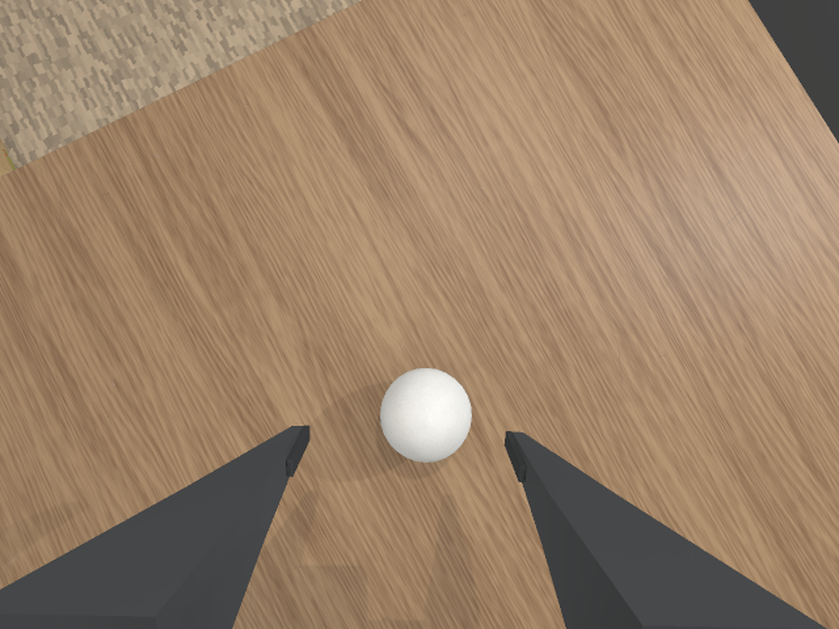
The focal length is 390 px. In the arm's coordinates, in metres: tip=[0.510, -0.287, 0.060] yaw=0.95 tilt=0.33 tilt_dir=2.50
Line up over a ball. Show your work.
Ball: pixel (425, 414)
Spot straight below the gripper: (408, 409)
Offset right in the picture ~ 0.008 m
Offset up in the picture ~ -0.001 m
Picture right, in the arm's axes = (cos(yaw), sin(yaw)) = (cos(0.95), sin(0.95)) = (0.582, 0.813)
Picture up, in the arm's axes = (-sin(yaw), cos(yaw)) = (-0.813, 0.582)
Move = offset right * picture right + offset up * picture up = 0.008 * (0.582, 0.813) + (-0.001) * (-0.813, 0.582) = (0.005, 0.006) m
Goal = tip + move = (0.510, -0.287) + (0.005, 0.006) = (0.515, -0.281) m
Distance to move = sqrt(0.005**2 + 0.006**2) = 0.008 m
Lined up already (within 0.02 m)? 0.008 < 0.02, so yes
